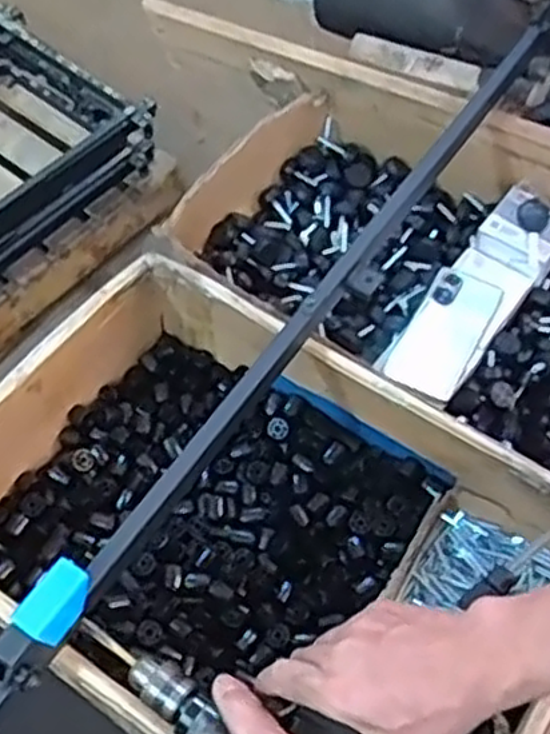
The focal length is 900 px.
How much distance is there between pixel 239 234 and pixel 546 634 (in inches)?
25.38

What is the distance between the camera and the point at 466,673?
534 mm

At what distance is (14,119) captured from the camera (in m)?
2.146

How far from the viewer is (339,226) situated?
1.052 metres

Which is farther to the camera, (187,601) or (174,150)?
(174,150)

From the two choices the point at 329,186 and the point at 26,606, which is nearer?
the point at 26,606

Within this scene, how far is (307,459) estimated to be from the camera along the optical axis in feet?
2.872

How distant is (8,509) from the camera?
2.777 feet

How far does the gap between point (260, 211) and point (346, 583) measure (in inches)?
18.98

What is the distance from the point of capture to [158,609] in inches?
31.46

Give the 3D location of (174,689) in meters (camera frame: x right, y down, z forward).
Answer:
(-0.069, 0.220, 0.612)

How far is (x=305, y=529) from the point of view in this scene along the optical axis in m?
0.850

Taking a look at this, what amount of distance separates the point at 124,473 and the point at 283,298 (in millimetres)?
275

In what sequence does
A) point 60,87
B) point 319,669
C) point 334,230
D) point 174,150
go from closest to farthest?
point 319,669 → point 334,230 → point 60,87 → point 174,150

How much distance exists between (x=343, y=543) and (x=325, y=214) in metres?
0.419

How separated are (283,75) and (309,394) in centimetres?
42.4

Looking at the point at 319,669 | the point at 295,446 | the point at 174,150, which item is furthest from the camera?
the point at 174,150

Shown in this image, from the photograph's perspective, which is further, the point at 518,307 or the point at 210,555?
the point at 518,307

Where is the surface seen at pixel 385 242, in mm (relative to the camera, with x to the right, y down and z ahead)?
(129, -145, 1041)

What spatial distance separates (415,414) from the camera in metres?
0.771

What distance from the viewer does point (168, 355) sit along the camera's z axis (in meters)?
0.955

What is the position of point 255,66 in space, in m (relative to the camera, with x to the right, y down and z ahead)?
(-0.023, -0.366, 1.094)

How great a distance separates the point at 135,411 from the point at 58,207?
1.106 metres
